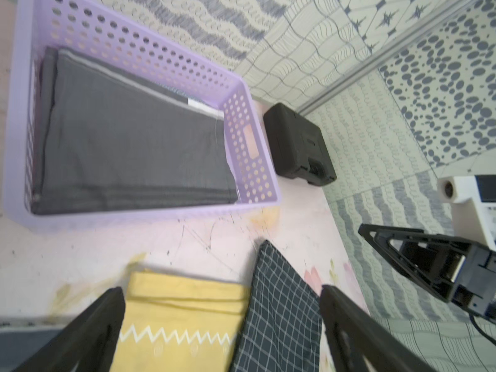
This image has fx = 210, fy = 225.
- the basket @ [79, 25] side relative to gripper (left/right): Left.
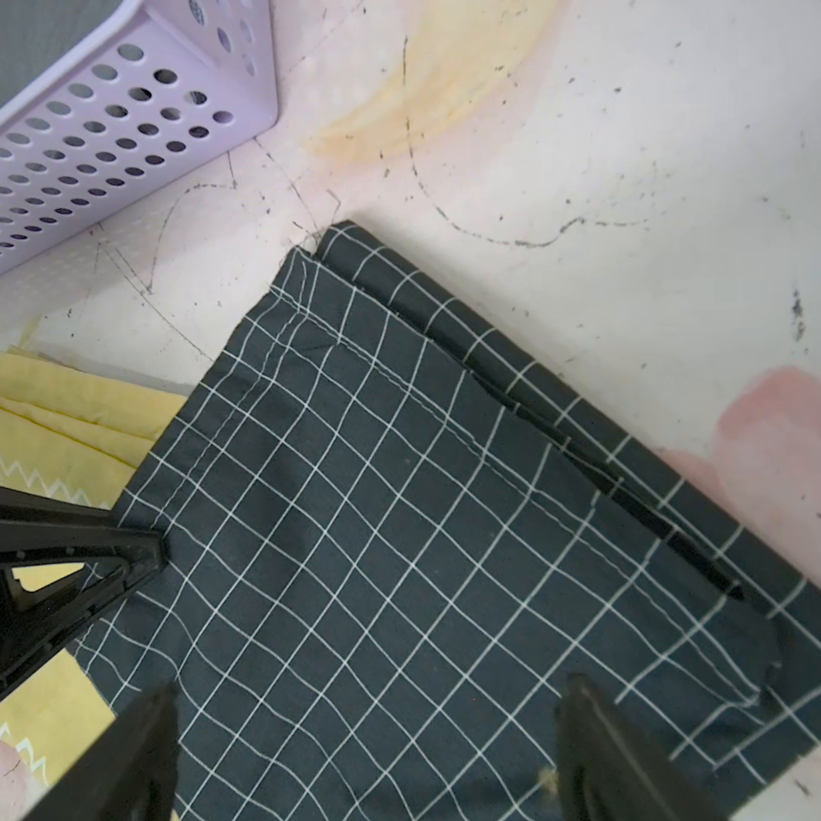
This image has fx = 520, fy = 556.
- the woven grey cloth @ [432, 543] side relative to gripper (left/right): Right.
